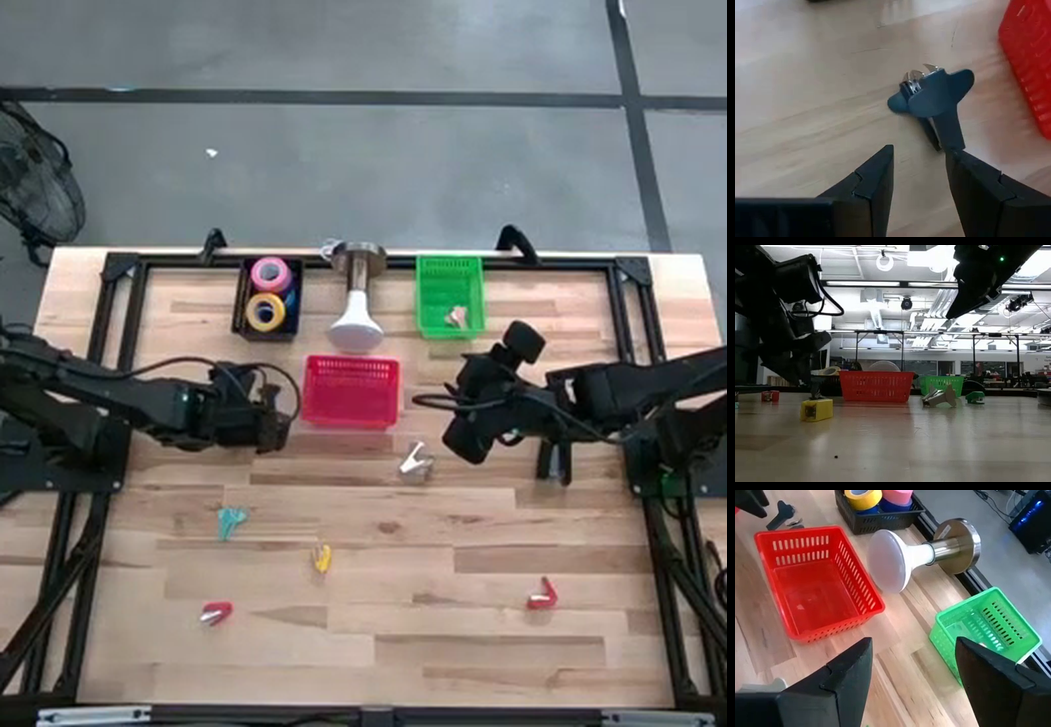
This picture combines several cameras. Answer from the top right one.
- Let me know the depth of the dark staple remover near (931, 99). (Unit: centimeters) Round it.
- Maybe 10 cm.
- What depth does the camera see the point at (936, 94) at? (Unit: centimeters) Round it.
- Estimated at 10 cm.
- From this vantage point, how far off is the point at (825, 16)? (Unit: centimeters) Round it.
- Around 16 cm.
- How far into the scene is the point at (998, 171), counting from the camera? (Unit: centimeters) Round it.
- The point at (998, 171) sits about 7 cm away.
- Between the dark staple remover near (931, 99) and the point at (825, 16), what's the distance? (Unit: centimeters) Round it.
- The distance is about 11 cm.
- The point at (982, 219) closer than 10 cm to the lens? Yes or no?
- Yes
